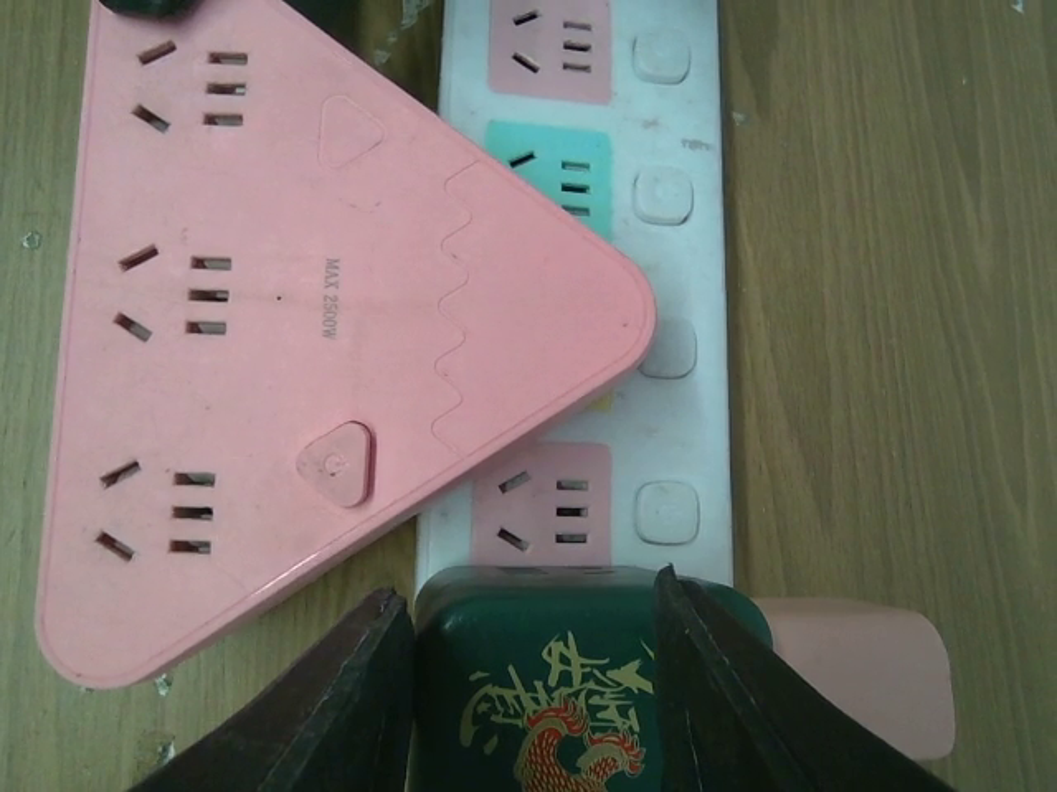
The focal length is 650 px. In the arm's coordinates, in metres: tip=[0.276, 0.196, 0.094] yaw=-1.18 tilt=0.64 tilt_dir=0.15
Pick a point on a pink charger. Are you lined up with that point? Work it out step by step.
Pink charger: at (327, 309)
Where the gripper would land if lowered vertically: (534, 620)
Offset right in the picture ≈ -0.035 m
Offset up in the picture ≈ 0.054 m
Picture right, in the arm's axes = (cos(yaw), sin(yaw)) = (cos(-1.18), sin(-1.18)) = (0.381, -0.925)
Picture up, in the arm's axes = (-sin(yaw), cos(yaw)) = (0.925, 0.381)
Move = offset right * picture right + offset up * picture up = -0.035 * (0.381, -0.925) + 0.054 * (0.925, 0.381) = (0.037, 0.053) m
Target = tip + move = (0.276, 0.196) + (0.037, 0.053) = (0.313, 0.249) m
Distance to move = sqrt(0.037^2 + 0.053^2) = 0.065 m
Lined up (within 0.02 m)? 0.065 >= 0.02, so no
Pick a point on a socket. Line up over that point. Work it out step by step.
Socket: at (549, 45)
Where the gripper would land if lowered vertically: (534, 620)
Offset right in the picture ≈ 0.015 m
Offset up in the picture ≈ 0.140 m
Picture right, in the arm's axes = (cos(yaw), sin(yaw)) = (cos(-1.18), sin(-1.18)) = (0.381, -0.925)
Picture up, in the arm's axes = (-sin(yaw), cos(yaw)) = (0.925, 0.381)
Move = offset right * picture right + offset up * picture up = 0.015 * (0.381, -0.925) + 0.140 * (0.925, 0.381) = (0.135, 0.039) m
Target = tip + move = (0.276, 0.196) + (0.135, 0.039) = (0.411, 0.235) m
Distance to move = sqrt(0.135^2 + 0.039^2) = 0.141 m
Already lined up (within 0.02 m)? 0.141 >= 0.02, so no
